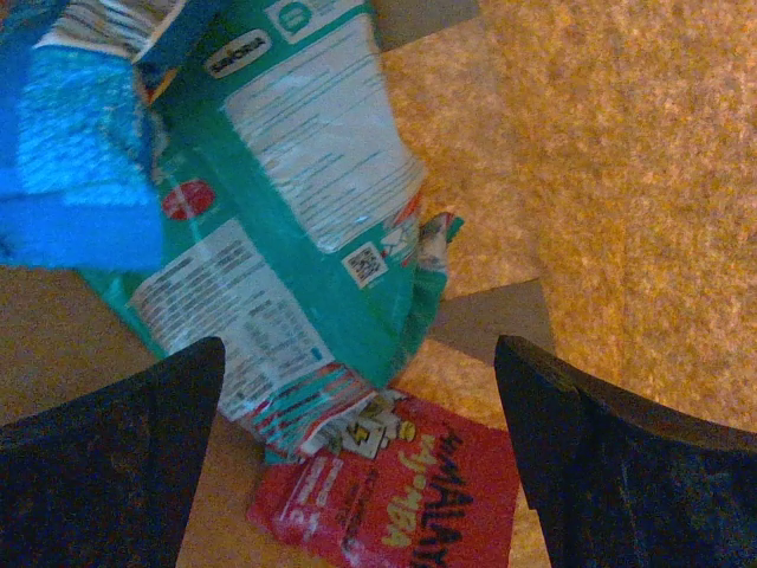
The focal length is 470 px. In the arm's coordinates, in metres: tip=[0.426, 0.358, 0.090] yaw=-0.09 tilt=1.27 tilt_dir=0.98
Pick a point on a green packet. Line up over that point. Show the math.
Green packet: pixel (298, 255)
Where the gripper would land: (330, 343)
Error right in the image ≈ -0.014 m
Error up in the image ≈ 0.028 m
Image right, in the arm's axes = (cos(yaw), sin(yaw)) = (cos(-0.09), sin(-0.09)) = (0.996, -0.090)
Image up, in the arm's axes = (-sin(yaw), cos(yaw)) = (0.090, 0.996)
Move = error right · image right + error up · image up = -0.014 · (0.996, -0.090) + 0.028 · (0.090, 0.996) = (-0.011, 0.029) m
Target = tip + move = (0.426, 0.358) + (-0.011, 0.029) = (0.415, 0.387) m
Length of the move = √((-0.011)² + 0.029²) = 0.031 m
Lined up already (within 0.02 m)? 0.031 ≥ 0.02, so no
